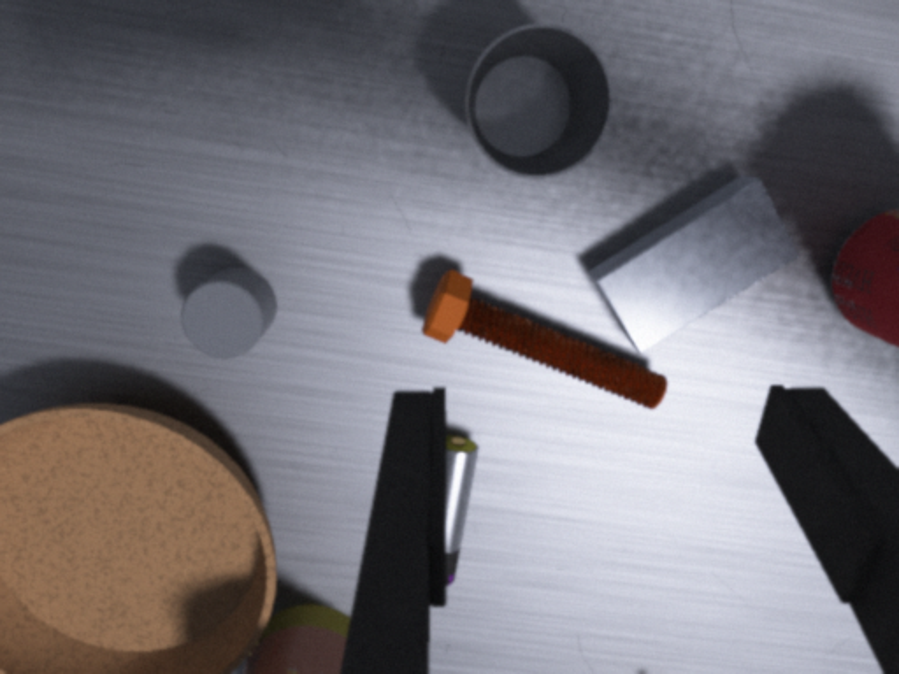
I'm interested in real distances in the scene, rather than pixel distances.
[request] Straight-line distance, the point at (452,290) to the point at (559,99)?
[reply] 8 centimeters
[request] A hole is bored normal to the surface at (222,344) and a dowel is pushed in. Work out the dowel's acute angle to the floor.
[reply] 90 degrees
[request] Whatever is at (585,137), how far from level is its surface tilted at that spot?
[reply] 85 degrees
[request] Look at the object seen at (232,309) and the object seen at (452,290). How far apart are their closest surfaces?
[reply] 6 centimeters
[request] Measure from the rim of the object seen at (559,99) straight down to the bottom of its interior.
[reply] 4 centimeters
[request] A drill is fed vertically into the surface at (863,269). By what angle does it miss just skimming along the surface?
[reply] 0 degrees
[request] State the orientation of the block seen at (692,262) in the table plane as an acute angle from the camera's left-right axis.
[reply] 33 degrees
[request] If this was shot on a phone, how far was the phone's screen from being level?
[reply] 16 degrees
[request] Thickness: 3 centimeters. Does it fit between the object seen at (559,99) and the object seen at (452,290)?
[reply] yes
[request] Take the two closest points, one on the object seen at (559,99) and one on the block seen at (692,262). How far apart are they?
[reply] 5 centimeters
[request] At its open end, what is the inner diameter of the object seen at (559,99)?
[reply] 5 centimeters
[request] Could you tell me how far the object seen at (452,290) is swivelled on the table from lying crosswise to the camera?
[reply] 23 degrees
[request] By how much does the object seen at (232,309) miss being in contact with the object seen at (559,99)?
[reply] 10 centimeters
